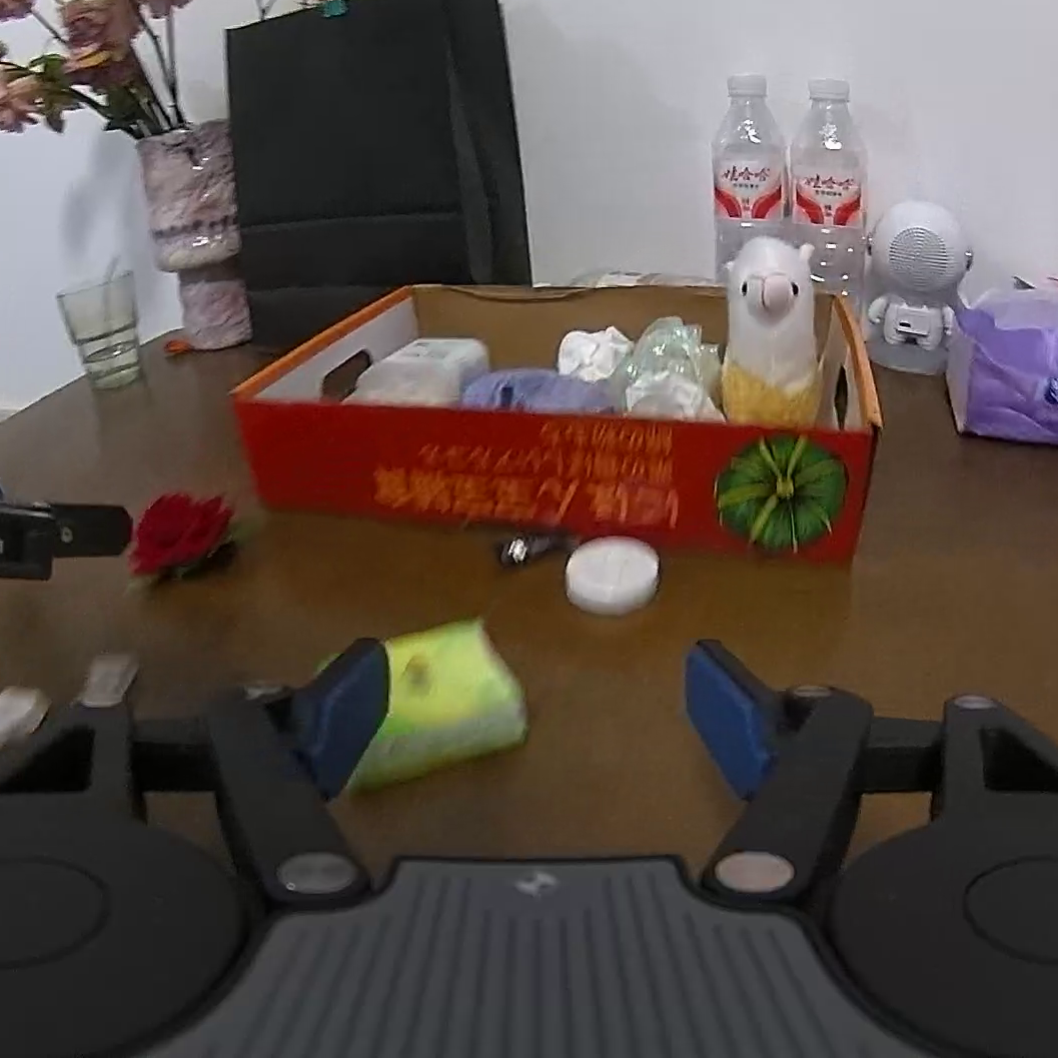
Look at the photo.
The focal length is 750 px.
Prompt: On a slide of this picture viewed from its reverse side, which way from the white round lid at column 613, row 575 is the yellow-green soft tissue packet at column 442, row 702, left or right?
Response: right

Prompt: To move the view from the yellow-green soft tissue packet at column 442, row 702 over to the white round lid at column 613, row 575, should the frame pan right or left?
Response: right

